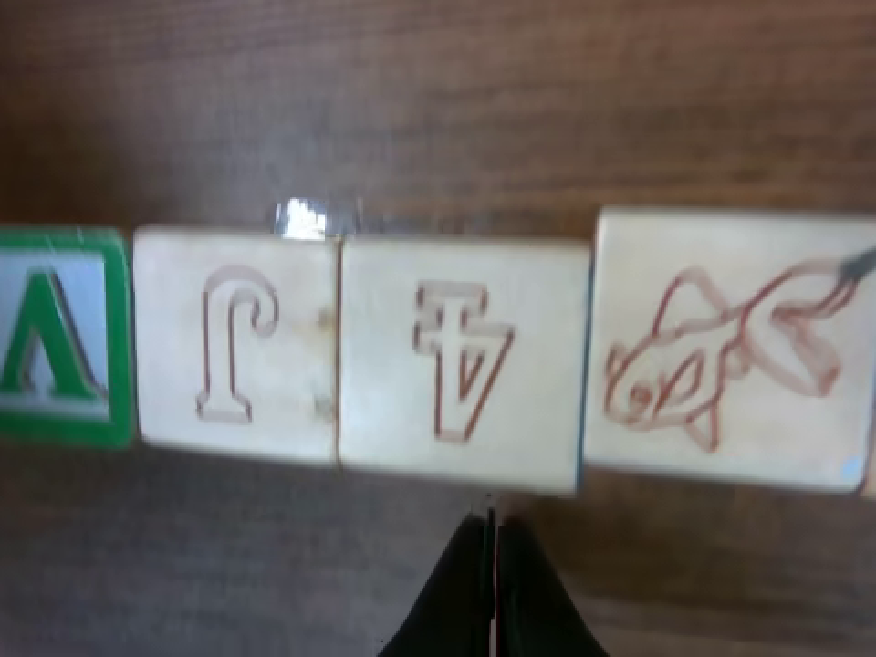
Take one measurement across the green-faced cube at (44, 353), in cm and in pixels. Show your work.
True span: about 2.9 cm
Opposite edges: (40, 230), (48, 438)
Apparent span = sqrt((48 - 40)^2 + (438 - 230)^2) = 208 px
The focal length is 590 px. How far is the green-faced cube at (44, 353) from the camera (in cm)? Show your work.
Distance from the camera = focal length * true span / apparent span = 590 * 2.9 / 208 = 8.2 cm
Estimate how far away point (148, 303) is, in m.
0.08
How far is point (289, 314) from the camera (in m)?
0.07
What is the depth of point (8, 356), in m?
0.08
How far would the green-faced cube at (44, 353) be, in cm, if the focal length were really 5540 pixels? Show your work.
Distance from the camera = focal length * true span / apparent span = 5540 * 2.9 / 208 = 77.2 cm
